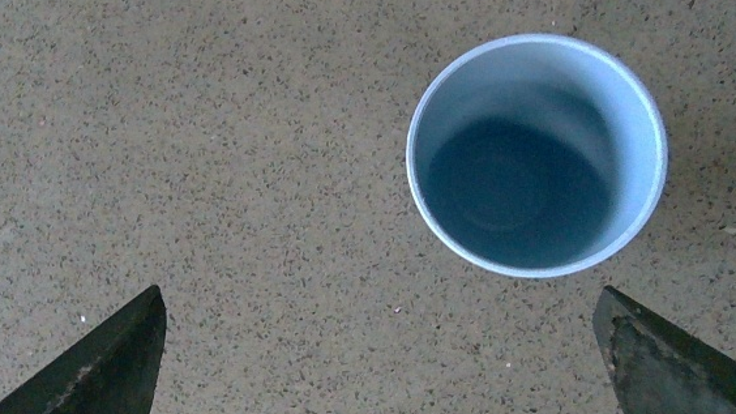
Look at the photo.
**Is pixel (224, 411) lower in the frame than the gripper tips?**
yes

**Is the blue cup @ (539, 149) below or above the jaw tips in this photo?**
above

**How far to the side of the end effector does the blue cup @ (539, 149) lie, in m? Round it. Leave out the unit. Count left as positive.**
-0.10

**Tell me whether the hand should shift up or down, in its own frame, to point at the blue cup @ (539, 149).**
down

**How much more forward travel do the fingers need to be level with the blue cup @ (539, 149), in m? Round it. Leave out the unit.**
0.16

